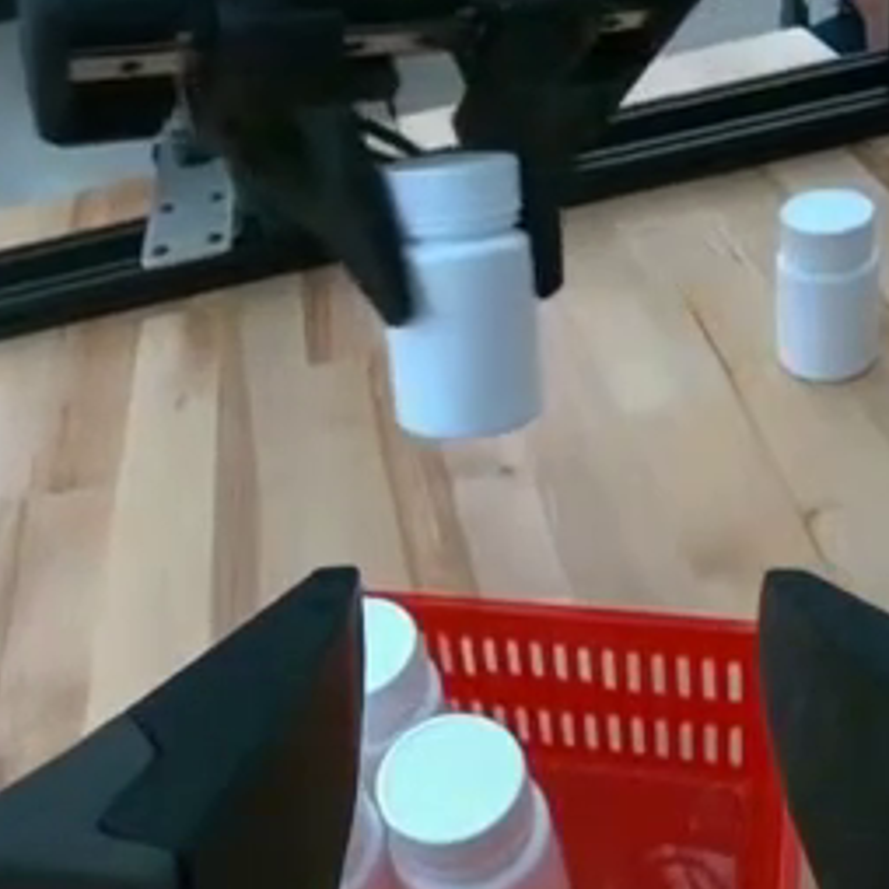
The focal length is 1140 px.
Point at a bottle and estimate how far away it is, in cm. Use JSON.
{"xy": [477, 862], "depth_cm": 27.3}
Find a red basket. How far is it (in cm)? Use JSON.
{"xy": [628, 691], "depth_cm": 35.4}
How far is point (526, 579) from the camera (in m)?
0.467
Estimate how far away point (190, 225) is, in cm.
70.3
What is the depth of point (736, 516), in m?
0.484
